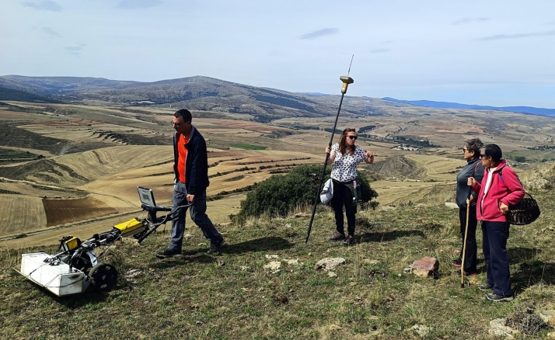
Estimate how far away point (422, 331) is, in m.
4.322
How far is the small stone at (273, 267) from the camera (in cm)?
647.9
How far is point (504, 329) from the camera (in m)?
4.152
